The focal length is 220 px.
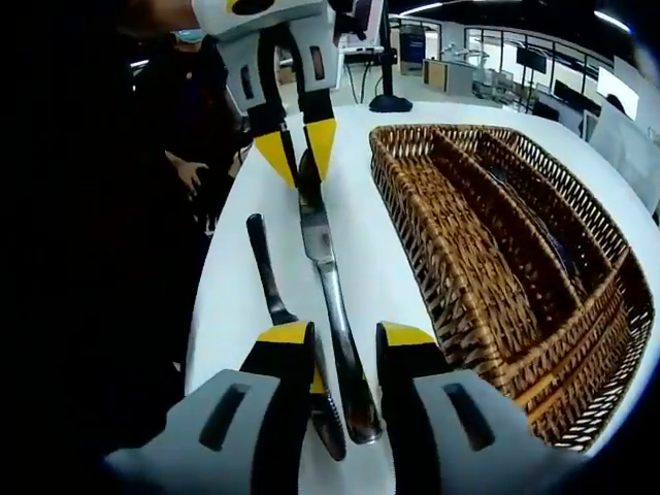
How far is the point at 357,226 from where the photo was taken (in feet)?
0.650

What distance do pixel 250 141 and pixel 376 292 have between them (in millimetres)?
812

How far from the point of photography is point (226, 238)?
0.204 meters

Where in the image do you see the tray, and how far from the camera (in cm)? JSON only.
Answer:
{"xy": [495, 248], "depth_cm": 15.4}

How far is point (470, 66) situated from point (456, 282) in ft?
18.687

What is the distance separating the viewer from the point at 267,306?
0.149 meters

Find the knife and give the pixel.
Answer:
(328, 278)

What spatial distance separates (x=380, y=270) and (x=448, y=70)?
5.061 meters

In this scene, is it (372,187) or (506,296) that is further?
(372,187)

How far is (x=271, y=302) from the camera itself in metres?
0.150

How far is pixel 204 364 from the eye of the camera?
0.115m

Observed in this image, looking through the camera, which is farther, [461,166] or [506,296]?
[461,166]

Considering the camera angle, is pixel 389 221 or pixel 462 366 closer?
pixel 462 366

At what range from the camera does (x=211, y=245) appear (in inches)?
7.87

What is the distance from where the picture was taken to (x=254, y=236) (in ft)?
0.650

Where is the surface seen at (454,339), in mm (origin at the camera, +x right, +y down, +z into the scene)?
(63, 62, 99)

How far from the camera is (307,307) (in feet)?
0.482

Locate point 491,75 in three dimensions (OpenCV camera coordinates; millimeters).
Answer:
(3463, -3556, 3164)

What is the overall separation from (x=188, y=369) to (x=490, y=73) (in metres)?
5.964
